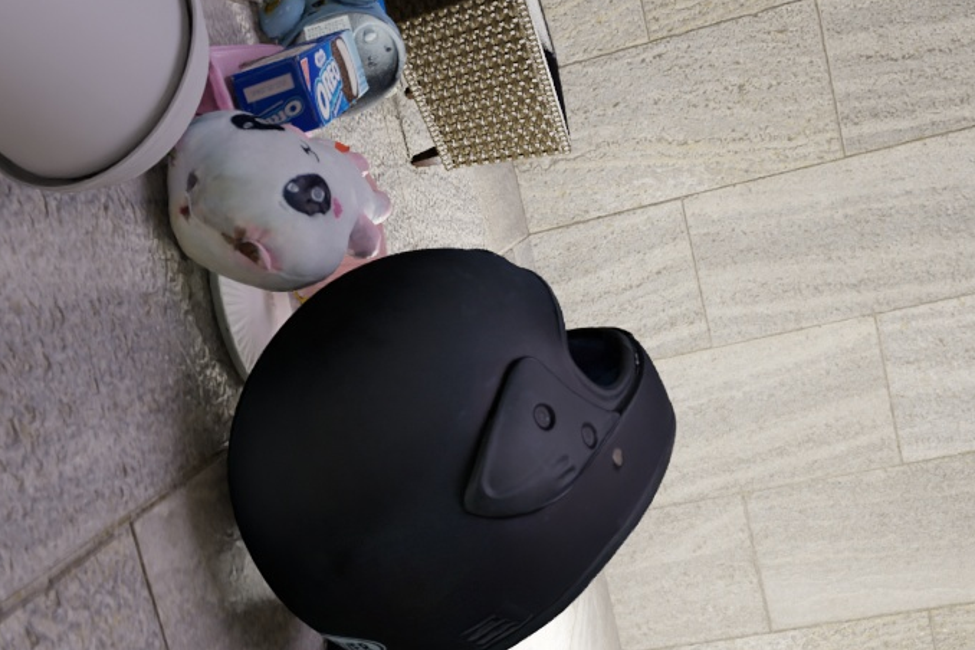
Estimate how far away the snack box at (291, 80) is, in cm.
103.6
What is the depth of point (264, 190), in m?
0.842
